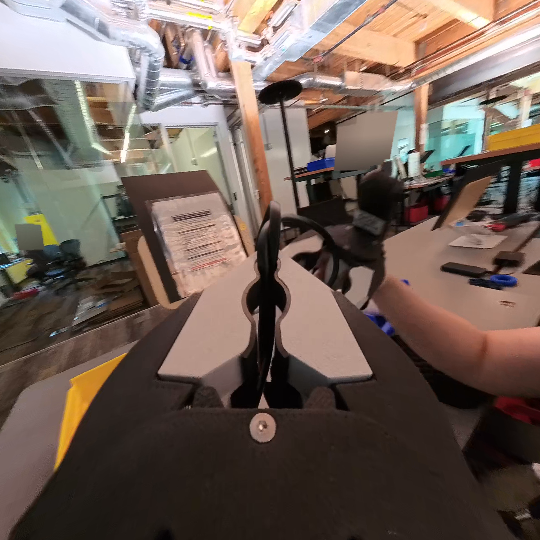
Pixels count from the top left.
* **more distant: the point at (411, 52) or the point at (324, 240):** the point at (411, 52)
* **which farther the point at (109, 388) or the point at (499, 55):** the point at (499, 55)
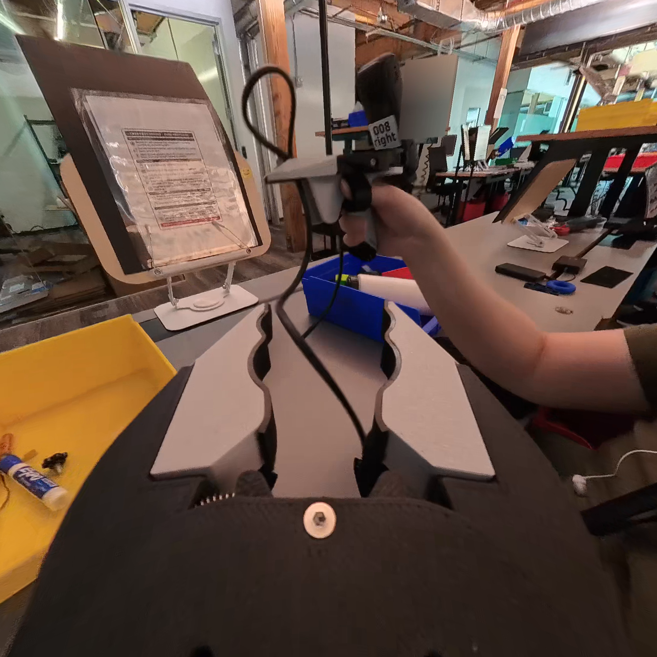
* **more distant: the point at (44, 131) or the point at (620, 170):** the point at (44, 131)
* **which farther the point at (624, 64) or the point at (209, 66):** the point at (624, 64)
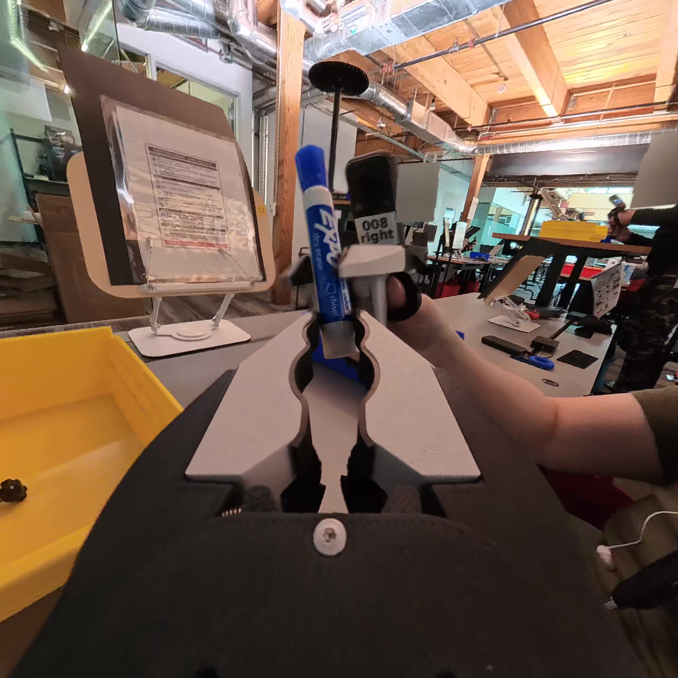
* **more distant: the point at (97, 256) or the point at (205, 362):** the point at (205, 362)
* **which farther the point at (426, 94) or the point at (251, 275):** the point at (426, 94)
